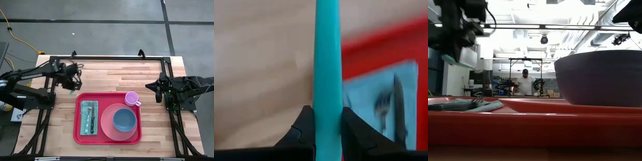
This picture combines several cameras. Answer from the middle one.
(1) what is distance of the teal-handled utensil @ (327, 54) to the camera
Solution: Depth: 9.8 cm.
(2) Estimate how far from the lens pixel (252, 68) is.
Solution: 20.2 cm.
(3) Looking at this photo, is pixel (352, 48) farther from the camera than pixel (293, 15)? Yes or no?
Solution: Yes
